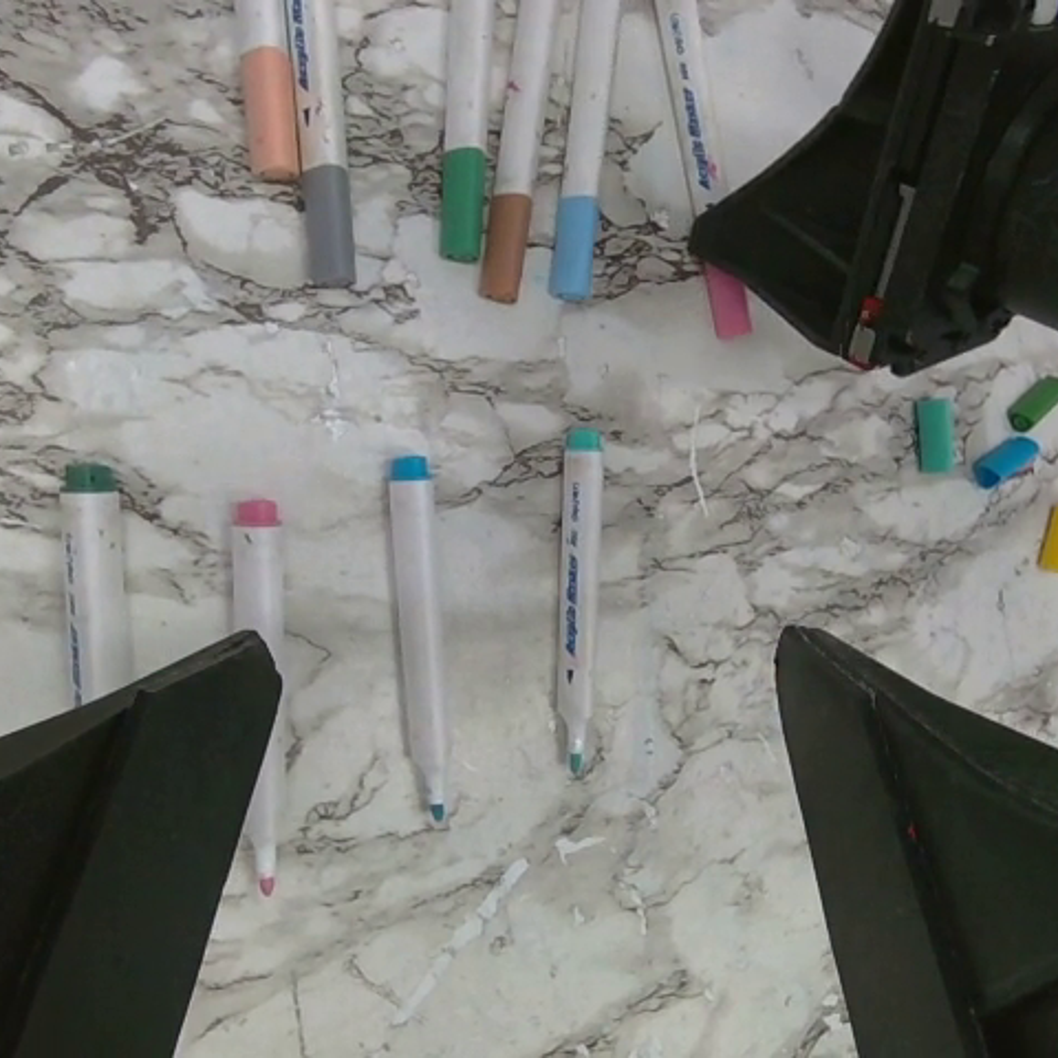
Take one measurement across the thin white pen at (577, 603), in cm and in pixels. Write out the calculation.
Real span ≈ 11.3 cm
Edges: (571, 772), (585, 428)
Apparent span = √((585 − 571)² + (772 − 428)²) = 344 px
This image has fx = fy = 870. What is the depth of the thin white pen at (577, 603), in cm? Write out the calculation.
Depth = focal length × real span / apparent span = 870 × 11.3 / 344 = 28.6 cm
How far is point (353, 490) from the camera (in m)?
0.251
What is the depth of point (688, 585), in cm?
30.9
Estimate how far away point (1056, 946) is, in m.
0.068
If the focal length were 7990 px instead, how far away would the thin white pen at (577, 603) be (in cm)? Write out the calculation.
Depth = focal length × real span / apparent span = 7990 × 11.3 / 344 = 262.5 cm
